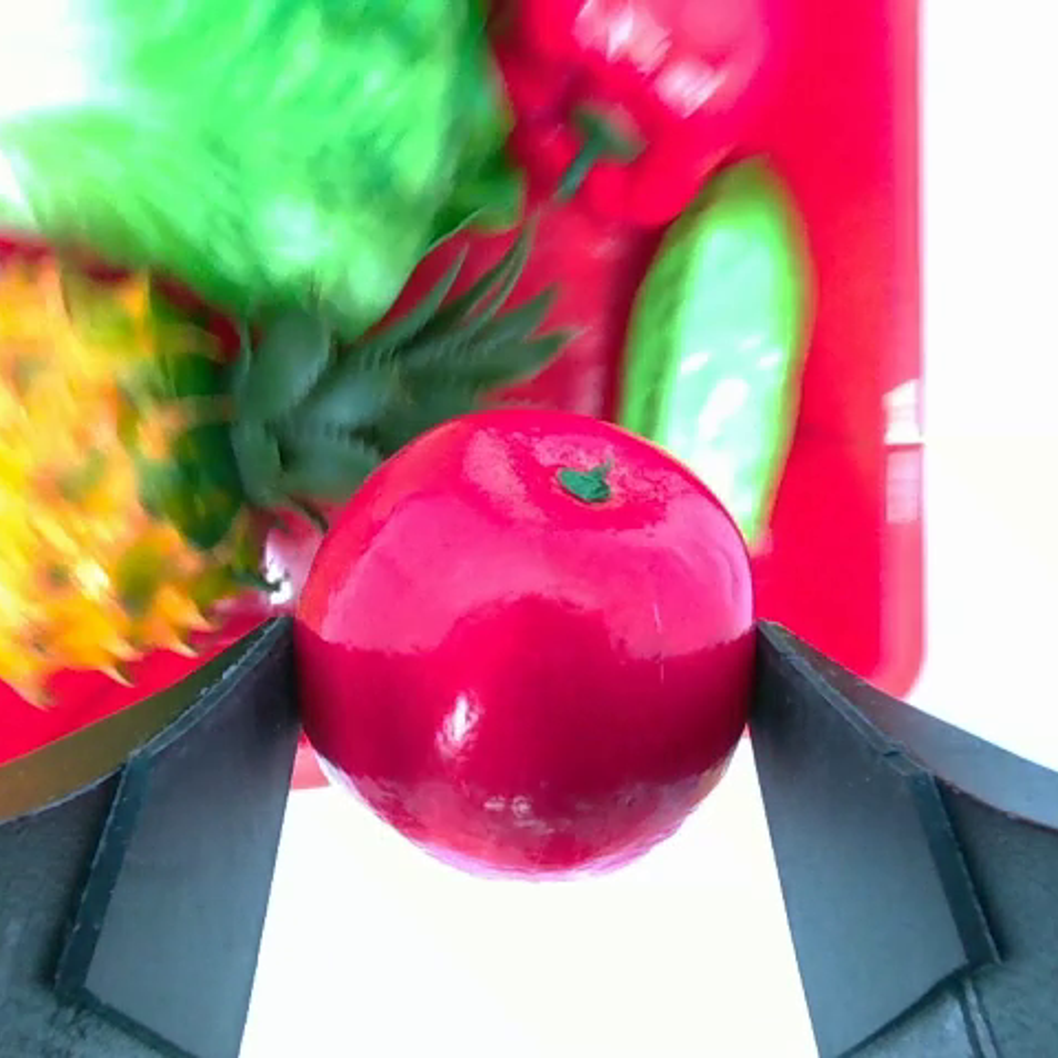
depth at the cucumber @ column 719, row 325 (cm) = 23.4
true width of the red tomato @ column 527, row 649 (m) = 0.069
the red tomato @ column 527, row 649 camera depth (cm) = 11.3
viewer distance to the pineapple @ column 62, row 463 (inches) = 7.2
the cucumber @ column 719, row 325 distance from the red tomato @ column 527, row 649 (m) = 0.150
